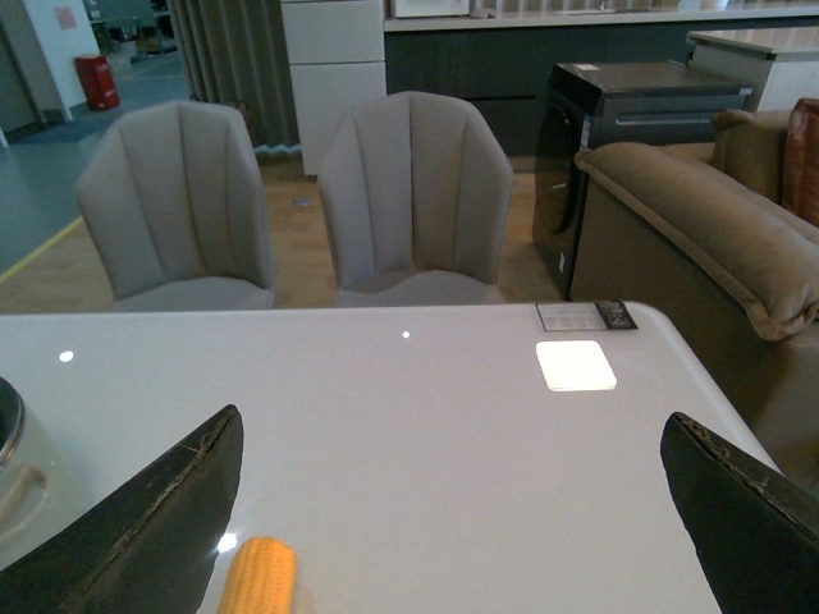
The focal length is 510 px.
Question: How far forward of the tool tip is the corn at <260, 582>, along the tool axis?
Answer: 14.7 cm

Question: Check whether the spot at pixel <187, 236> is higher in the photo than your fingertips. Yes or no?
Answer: yes

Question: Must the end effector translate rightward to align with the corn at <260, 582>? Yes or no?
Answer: no

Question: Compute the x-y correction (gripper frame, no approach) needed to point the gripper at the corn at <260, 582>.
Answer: left: 11.9 cm, down: 28.9 cm

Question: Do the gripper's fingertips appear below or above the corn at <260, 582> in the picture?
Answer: above

